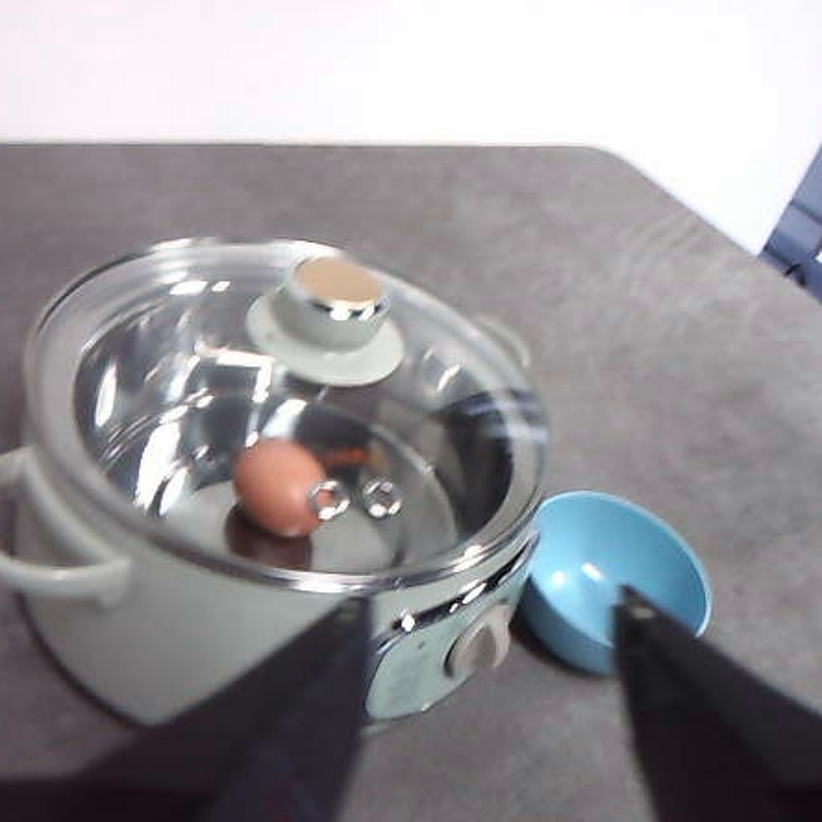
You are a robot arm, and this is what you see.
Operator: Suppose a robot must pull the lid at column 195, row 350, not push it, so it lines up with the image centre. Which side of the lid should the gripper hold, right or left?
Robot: Right
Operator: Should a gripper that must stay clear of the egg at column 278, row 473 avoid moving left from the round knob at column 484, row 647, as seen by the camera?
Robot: Yes
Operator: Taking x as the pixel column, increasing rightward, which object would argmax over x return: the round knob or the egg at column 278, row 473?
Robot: The round knob
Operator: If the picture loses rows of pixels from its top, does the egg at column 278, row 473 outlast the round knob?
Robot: No
